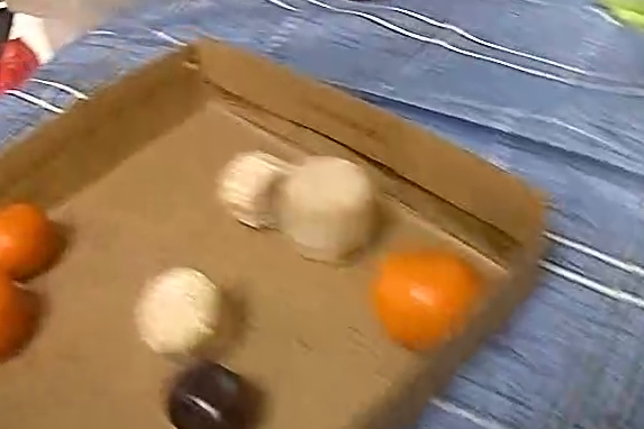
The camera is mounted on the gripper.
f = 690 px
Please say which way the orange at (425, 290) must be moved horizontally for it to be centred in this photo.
Left.
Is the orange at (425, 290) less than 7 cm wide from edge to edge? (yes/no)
Yes.
